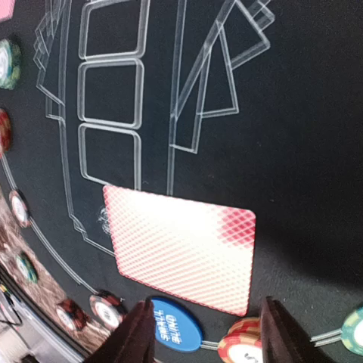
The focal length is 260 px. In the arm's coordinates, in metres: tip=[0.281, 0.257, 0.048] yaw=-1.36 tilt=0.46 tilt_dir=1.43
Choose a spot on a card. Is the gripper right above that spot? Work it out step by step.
Card: at (180, 245)
Spot straight below the gripper: (235, 271)
Gap right in the picture ≈ -0.030 m
Gap up in the picture ≈ 0.008 m
Picture right, in the arm's axes = (cos(yaw), sin(yaw)) = (cos(-1.36), sin(-1.36)) = (0.209, -0.978)
Picture up, in the arm's axes = (-sin(yaw), cos(yaw)) = (0.978, 0.209)
Move = gap right × picture right + gap up × picture up = -0.030 × (0.209, -0.978) + 0.008 × (0.978, 0.209) = (0.002, 0.031) m
New position = tip + move = (0.281, 0.257) + (0.002, 0.031) = (0.283, 0.288) m
Distance to move = √(0.002² + 0.031²) = 0.031 m
Lined up (within 0.02 m)? 0.031 ≥ 0.02, so no
